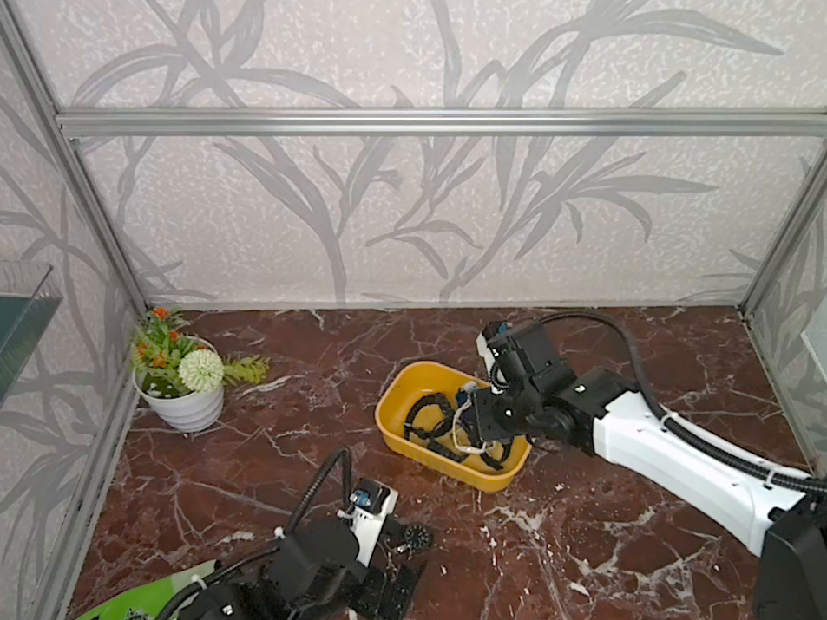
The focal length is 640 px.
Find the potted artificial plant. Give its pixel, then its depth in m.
(180, 378), 0.940 m
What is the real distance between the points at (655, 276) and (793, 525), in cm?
83.7
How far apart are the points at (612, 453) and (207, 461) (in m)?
0.67
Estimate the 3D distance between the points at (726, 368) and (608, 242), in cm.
30.9
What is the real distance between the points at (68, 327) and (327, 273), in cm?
44.8
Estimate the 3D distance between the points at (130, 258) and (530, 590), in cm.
89.7
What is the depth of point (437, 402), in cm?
103.8
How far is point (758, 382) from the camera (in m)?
1.13
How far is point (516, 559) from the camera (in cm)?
91.6
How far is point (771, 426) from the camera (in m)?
1.07
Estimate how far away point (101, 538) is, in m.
0.94
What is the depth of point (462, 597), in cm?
88.2
